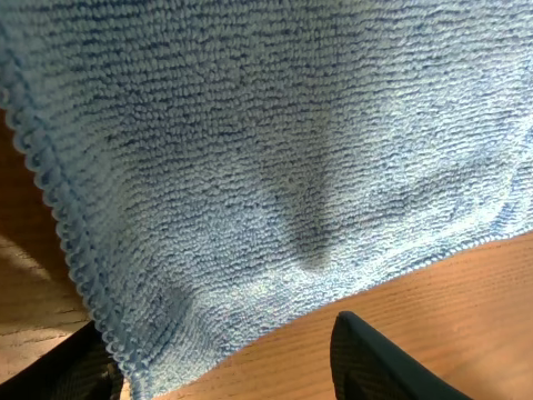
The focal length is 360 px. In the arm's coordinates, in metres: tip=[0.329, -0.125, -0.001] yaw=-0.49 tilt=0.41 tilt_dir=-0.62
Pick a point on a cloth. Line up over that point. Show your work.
Cloth: at (281, 148)
Spot straight below the gripper: (213, 310)
Error right in the picture ≈ 0.018 m
Error up in the picture ≈ 0.046 m
Picture right, in the arm's axes = (cos(yaw), sin(yaw)) = (cos(-0.49), sin(-0.49)) = (0.882, -0.471)
Picture up, in the arm's axes = (-sin(yaw), cos(yaw)) = (0.471, 0.882)
Move = error right × picture right + error up × picture up = 0.018 × (0.882, -0.471) + 0.046 × (0.471, 0.882) = (0.038, 0.032) m
Goal = tip + move = (0.329, -0.125) + (0.038, 0.032) = (0.367, -0.093) m
Distance to move = √(0.038² + 0.032²) = 0.050 m
Lined up before the move (within 0.02 m)? 0.050 ≥ 0.02, so no
